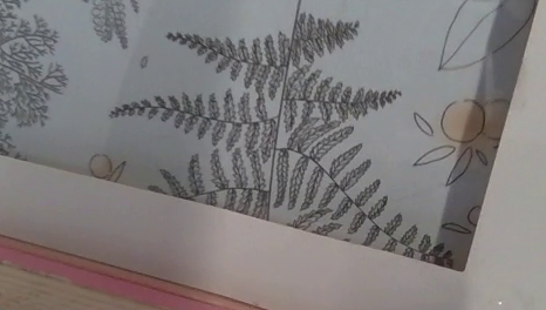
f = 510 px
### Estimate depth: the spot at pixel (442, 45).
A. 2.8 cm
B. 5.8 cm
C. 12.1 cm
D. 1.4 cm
C

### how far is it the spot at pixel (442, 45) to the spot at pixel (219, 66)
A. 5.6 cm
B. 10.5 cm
A

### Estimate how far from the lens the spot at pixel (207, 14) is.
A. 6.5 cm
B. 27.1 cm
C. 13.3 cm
C

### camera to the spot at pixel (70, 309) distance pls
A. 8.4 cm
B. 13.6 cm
B

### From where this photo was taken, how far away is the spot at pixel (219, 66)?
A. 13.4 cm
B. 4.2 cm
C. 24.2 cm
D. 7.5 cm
A

